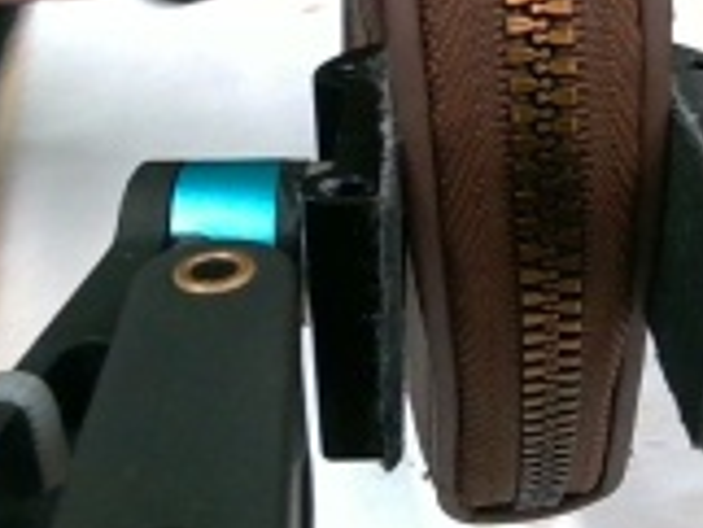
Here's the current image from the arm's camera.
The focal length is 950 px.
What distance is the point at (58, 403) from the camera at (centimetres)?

The camera is 8 cm from the point at (58, 403).

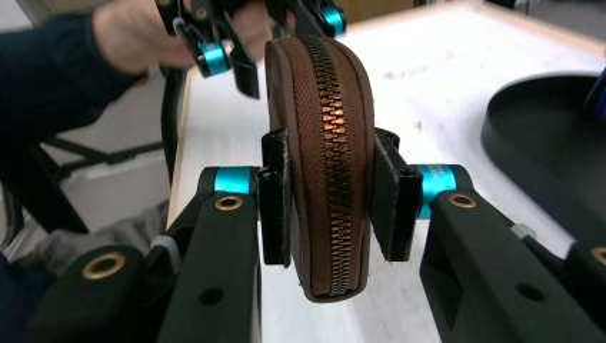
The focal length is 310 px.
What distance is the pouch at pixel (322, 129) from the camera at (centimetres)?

The camera is 9 cm from the pouch at pixel (322, 129).

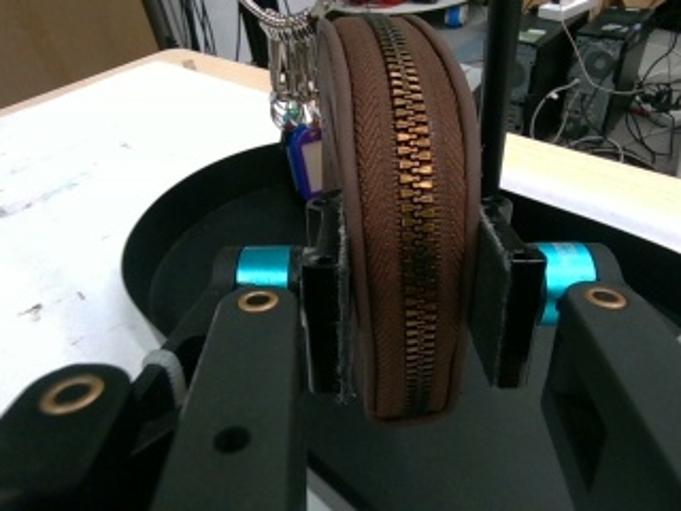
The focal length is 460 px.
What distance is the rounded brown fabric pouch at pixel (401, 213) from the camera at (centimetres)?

The camera is 9 cm from the rounded brown fabric pouch at pixel (401, 213).

